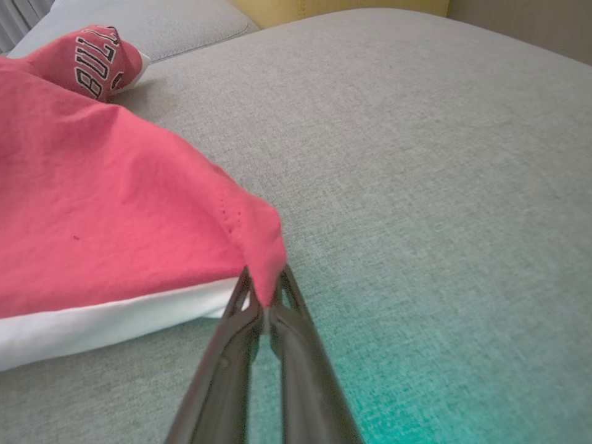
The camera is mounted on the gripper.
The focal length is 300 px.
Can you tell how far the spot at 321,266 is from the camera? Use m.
0.124
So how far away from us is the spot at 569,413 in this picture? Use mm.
93
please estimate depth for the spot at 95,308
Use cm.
9.5
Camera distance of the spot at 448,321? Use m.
0.110
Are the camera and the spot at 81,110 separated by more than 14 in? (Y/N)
N
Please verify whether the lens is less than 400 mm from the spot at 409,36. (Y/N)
Y
